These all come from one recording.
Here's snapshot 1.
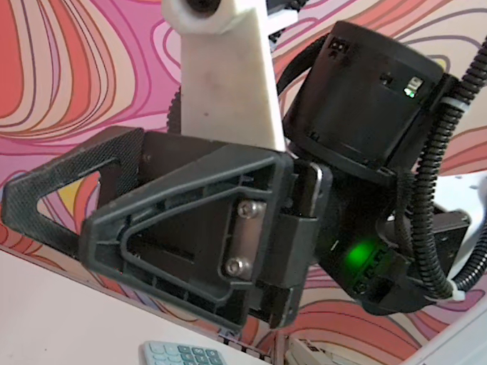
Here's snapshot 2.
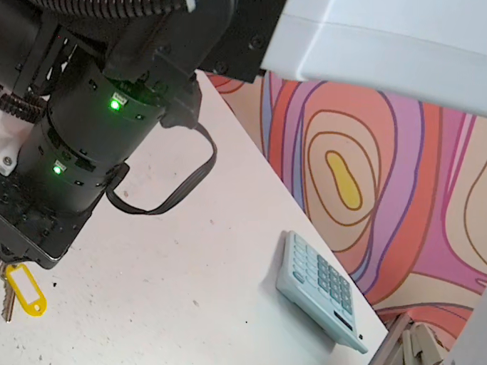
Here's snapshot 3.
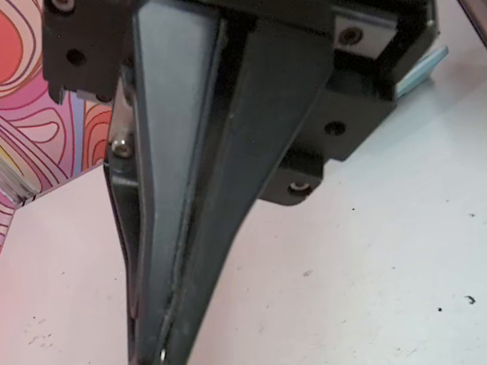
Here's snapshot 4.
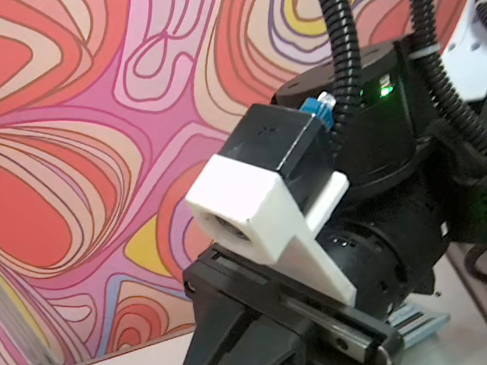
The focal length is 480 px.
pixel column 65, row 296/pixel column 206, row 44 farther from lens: pixel column 65, row 296
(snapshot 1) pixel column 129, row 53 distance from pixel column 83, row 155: 551 millimetres
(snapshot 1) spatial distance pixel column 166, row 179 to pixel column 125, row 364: 523 millimetres
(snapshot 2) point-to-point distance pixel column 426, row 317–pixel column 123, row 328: 549 millimetres
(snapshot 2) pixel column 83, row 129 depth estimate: 244 millimetres
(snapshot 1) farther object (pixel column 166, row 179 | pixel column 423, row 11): pixel column 423, row 11
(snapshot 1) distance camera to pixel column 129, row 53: 704 millimetres
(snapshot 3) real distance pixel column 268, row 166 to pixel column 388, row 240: 357 millimetres
